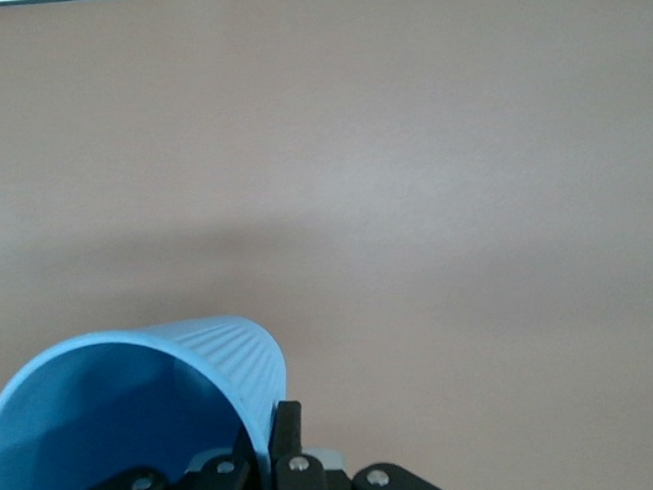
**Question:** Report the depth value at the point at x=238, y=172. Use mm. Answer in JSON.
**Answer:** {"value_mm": 432}

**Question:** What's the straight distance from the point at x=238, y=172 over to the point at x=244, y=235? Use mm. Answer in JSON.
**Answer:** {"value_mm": 57}

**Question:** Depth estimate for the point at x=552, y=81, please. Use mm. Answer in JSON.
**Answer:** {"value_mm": 439}

